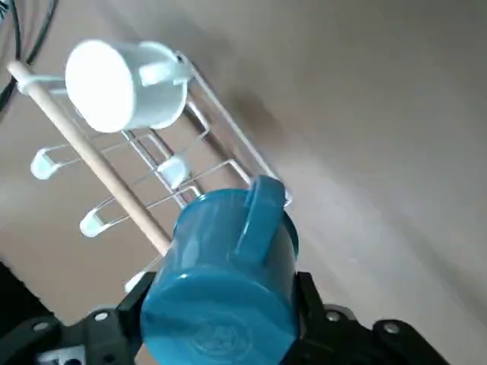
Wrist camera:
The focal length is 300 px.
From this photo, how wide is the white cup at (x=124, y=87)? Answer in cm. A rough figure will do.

7 centimeters

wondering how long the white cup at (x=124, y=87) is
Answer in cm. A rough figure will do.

9 centimeters

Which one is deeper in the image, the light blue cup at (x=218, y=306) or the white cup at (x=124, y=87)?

The white cup

